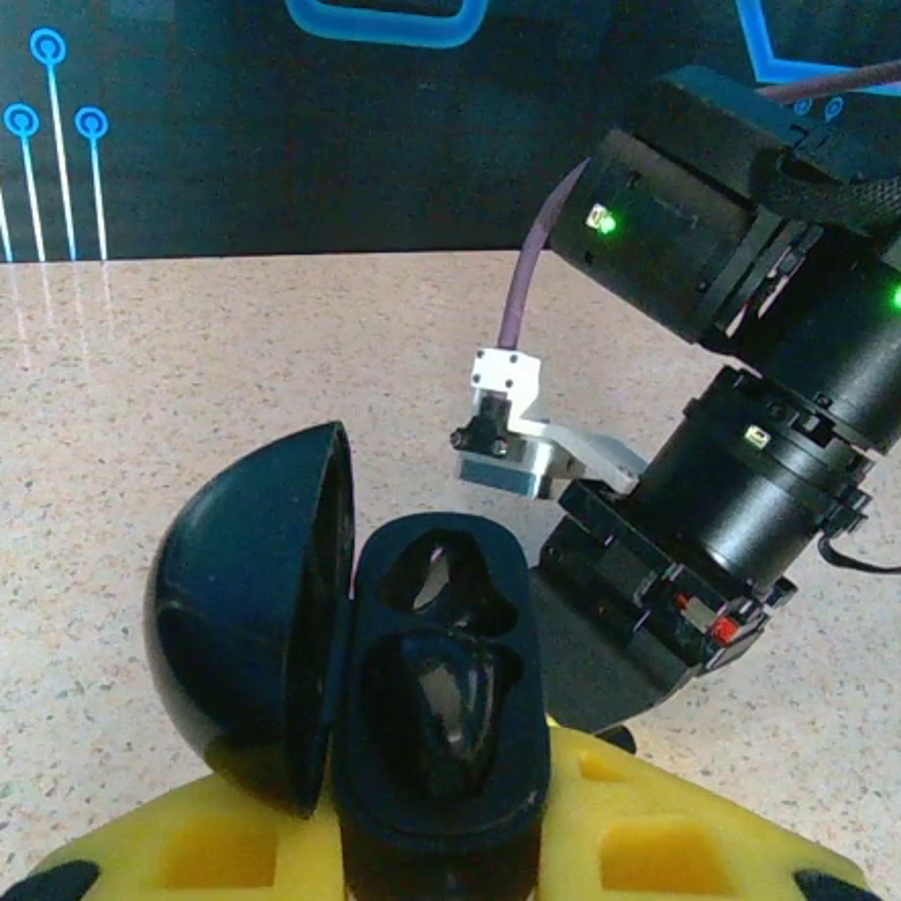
**Question:** Which way, right or left, should you tell someone standing in front of the camera and facing it to turn so the round lid is straight ahead?
**Answer:** right

**Question:** With the gripper at the image centre, which of its sides is more likely to bump the round lid, left or right?
**Answer:** left

